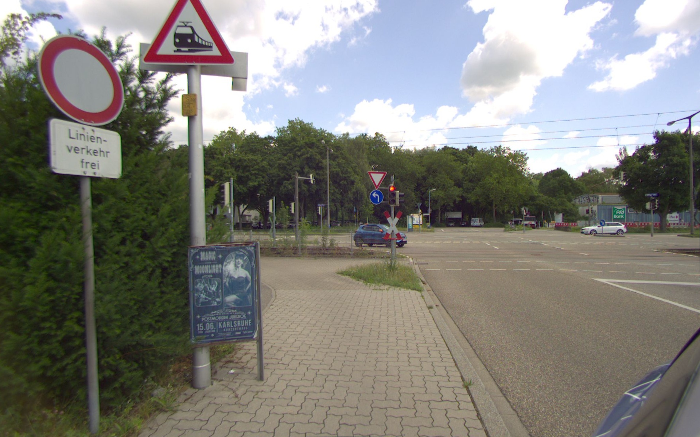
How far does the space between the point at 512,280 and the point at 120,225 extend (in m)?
8.96

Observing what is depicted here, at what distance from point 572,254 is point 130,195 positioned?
19.0m

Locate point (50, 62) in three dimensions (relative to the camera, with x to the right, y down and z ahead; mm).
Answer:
(-1914, -947, 2351)

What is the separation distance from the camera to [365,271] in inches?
393

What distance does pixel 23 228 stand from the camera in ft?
8.15

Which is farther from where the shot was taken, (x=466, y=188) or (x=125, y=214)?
(x=466, y=188)

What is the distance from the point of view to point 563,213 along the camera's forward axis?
226 ft

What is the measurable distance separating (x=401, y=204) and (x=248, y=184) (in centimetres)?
2976

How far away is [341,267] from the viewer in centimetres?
1288

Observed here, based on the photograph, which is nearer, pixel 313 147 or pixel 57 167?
pixel 57 167

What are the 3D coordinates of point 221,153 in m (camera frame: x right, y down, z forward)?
(-21.82, -10.40, 63.67)

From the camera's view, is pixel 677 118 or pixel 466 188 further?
pixel 466 188

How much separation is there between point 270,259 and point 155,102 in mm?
12528

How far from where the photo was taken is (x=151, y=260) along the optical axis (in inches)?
119

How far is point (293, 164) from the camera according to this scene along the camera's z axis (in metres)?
52.9

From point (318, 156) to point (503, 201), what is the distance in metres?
47.1

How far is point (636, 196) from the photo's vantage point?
148 feet

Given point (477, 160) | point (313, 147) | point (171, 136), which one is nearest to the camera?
point (171, 136)

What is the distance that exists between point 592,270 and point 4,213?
13.4m

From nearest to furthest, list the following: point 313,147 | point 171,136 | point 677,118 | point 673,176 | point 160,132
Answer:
point 171,136
point 160,132
point 677,118
point 673,176
point 313,147

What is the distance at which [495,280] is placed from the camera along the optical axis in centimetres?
947

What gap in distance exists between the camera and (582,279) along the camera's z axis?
9079 millimetres

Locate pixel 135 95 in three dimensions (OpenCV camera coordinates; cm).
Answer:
(-203, -110, 349)
